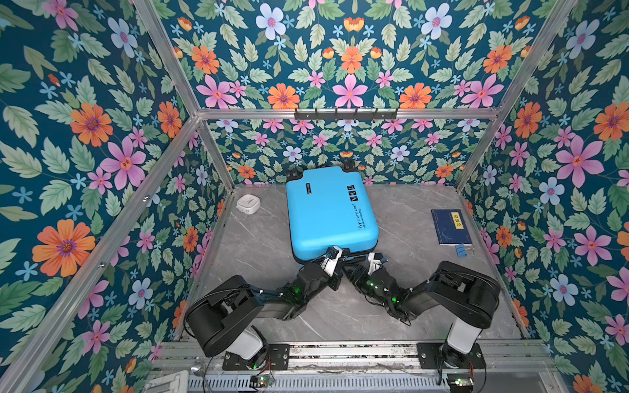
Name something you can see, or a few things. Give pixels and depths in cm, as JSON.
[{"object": "dark blue book", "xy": [450, 226], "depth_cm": 106.0}, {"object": "aluminium base rail", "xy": [539, 357], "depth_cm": 77.0}, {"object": "black coat hook rail", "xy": [336, 116], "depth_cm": 93.2}, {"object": "white round device", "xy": [247, 204], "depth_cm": 110.1}]
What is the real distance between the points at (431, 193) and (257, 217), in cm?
85.5
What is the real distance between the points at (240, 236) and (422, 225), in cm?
80.2
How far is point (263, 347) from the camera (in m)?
0.643
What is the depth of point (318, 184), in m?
0.927
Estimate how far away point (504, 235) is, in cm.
95.7
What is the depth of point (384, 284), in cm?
68.5
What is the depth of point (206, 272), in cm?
95.9
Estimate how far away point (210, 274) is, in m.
0.932
